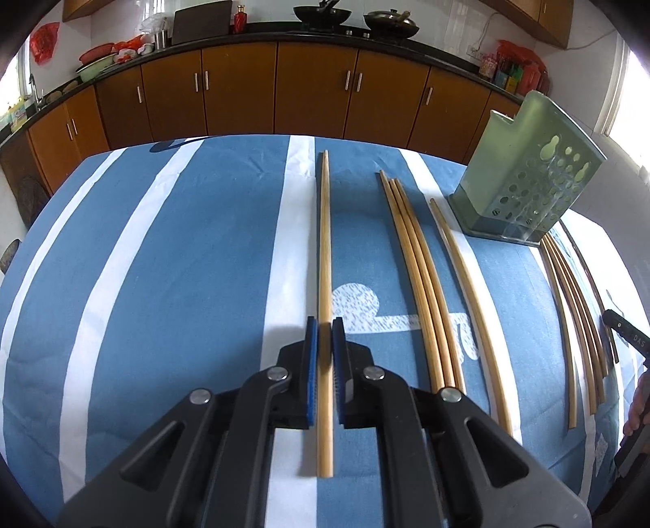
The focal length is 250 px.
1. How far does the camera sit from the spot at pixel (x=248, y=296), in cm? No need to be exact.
13
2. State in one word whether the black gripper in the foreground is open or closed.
Closed
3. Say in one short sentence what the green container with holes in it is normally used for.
It is normally used for holding and draining cutlery or utensils.
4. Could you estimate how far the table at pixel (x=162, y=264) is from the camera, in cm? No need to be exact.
14
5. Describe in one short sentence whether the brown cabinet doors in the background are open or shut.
The cabinet doors are shut.
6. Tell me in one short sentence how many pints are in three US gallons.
There are 24 US pints in three US gallons.
